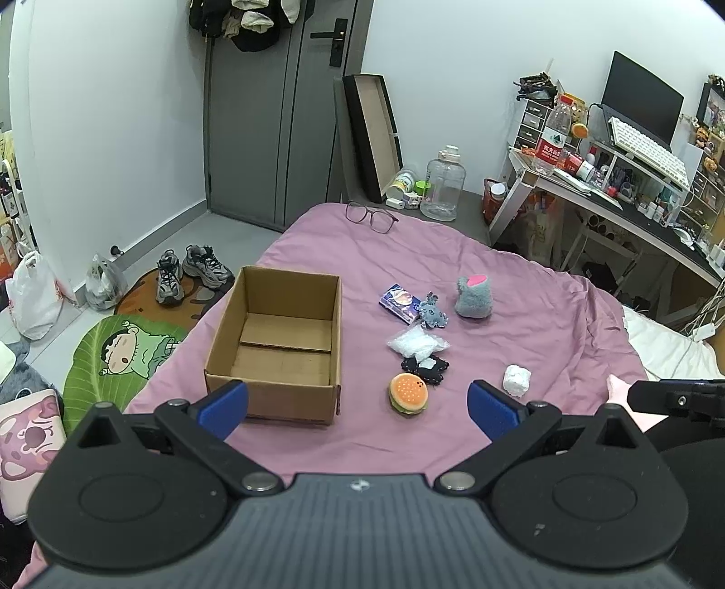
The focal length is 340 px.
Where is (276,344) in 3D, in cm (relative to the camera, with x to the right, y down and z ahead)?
(-12.5, 6.5, 49.9)

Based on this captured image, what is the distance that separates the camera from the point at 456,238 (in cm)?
80.9

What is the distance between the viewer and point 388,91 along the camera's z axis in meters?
1.106

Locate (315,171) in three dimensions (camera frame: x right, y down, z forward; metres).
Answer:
(-0.191, -0.575, 1.408)

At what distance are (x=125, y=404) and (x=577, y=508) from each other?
1086mm

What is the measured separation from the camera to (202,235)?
1532 millimetres

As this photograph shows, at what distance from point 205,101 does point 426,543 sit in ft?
5.928

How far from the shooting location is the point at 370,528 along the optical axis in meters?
0.047

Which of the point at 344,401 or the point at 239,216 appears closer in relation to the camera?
the point at 344,401

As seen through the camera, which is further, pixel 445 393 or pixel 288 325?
pixel 288 325

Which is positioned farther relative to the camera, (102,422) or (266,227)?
(266,227)

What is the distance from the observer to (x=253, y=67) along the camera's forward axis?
1.174 metres

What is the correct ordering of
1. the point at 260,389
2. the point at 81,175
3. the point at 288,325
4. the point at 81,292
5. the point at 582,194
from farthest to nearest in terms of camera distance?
the point at 81,292
the point at 81,175
the point at 582,194
the point at 288,325
the point at 260,389

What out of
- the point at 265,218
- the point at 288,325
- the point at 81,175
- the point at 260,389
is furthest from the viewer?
the point at 265,218

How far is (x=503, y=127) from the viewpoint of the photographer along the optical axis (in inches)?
41.08

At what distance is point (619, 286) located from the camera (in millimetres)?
1027

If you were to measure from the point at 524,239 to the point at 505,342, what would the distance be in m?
0.734

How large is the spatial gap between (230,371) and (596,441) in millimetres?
456

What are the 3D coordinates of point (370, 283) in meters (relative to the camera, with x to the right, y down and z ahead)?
(0.022, -0.034, 0.650)

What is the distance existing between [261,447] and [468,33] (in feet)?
4.351

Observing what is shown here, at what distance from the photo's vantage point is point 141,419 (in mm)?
79

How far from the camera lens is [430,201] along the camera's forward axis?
3.259 feet

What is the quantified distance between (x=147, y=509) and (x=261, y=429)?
38.6 cm
